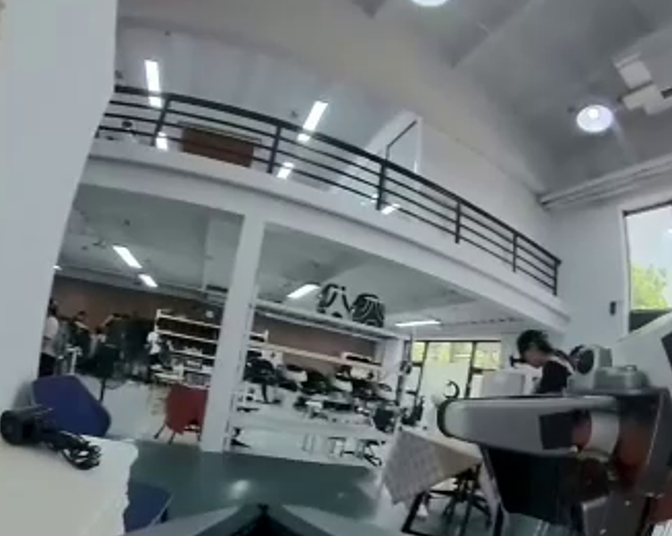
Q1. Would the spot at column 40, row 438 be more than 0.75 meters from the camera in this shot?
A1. no

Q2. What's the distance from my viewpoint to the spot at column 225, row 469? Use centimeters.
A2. 208.9

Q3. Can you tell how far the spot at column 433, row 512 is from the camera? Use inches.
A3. 80.1

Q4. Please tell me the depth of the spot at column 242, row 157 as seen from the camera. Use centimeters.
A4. 314.6

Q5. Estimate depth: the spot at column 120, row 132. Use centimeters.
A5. 273.3

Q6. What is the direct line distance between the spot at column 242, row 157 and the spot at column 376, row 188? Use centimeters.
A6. 146.3

